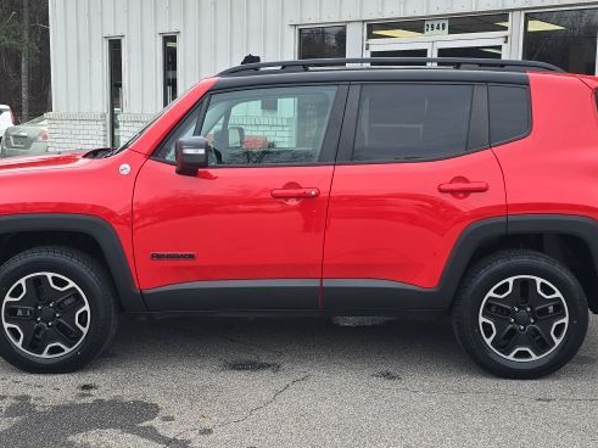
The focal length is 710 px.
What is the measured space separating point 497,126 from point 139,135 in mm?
2041

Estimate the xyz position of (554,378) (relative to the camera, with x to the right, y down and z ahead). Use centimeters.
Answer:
(145, 88, 410)

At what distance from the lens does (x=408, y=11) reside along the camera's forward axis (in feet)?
30.4

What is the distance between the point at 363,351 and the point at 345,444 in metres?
1.31

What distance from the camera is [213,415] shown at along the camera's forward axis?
140 inches

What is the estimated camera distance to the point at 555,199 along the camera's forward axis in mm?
3871

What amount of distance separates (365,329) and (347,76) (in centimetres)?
182

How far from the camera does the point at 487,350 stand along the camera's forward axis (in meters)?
4.03

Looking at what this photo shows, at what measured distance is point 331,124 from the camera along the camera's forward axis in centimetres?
403

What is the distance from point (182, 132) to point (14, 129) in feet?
36.0

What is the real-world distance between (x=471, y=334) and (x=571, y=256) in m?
0.78

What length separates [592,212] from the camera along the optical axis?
3.86 m

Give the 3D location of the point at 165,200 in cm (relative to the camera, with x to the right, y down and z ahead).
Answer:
(-74, -13, 392)

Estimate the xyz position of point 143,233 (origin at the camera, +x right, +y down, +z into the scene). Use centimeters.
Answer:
(-86, 5, 394)

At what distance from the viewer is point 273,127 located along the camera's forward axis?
405 centimetres

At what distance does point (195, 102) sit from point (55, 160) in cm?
101

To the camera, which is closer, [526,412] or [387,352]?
[526,412]

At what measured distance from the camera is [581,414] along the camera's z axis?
3607 millimetres

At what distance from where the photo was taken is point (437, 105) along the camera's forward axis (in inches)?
159
